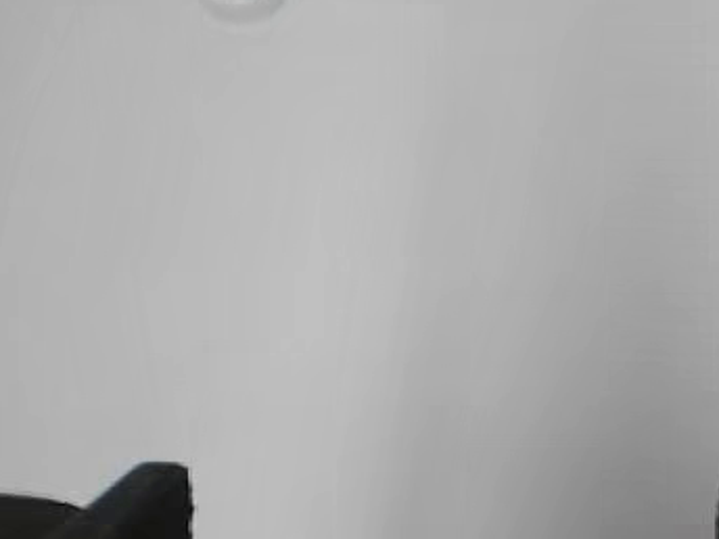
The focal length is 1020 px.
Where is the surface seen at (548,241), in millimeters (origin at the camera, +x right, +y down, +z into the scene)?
(62, -9, 335)

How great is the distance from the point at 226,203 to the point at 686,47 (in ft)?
0.55

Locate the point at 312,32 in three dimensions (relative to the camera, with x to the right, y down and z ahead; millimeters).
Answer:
(-16, -82, 365)

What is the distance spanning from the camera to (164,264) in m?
0.34

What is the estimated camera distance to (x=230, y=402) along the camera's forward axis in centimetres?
32.7

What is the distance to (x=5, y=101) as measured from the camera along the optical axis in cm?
36.5

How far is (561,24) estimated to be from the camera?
0.36 metres

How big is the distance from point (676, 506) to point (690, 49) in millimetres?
159

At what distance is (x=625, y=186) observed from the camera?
33.9cm

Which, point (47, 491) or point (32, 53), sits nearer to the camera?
point (47, 491)

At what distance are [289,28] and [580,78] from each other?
4.03 inches

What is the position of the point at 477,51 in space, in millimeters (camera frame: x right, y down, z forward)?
(41, -76, 358)

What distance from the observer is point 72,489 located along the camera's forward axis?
322 mm

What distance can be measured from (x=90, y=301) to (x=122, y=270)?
0.01m

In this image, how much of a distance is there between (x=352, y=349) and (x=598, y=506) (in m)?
0.09

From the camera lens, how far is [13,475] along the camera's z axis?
1.067 feet

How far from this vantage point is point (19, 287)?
34.4 centimetres

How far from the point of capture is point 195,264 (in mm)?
342

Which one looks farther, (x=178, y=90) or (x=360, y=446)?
(x=178, y=90)

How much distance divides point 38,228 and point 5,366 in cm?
4.6
